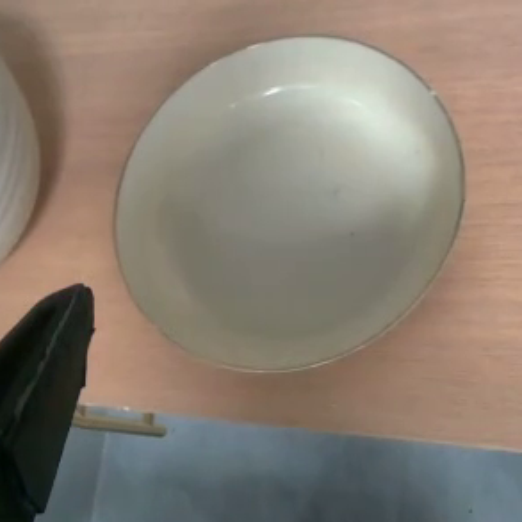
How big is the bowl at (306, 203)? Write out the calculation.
Actual span ≈ 15.4 cm
Endpoints: (116, 203), (462, 203)
Apparent span = 462 - 116 = 346 px
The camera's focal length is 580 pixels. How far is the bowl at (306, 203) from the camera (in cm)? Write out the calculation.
Depth = focal length × actual span / apparent span = 580 × 15.4 / 346 = 25.8 cm
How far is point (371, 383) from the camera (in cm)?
23.7
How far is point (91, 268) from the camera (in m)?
0.291
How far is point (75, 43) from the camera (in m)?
0.347
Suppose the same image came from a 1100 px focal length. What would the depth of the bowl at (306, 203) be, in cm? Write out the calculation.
Depth = focal length × actual span / apparent span = 1100 × 15.4 / 346 = 49.0 cm
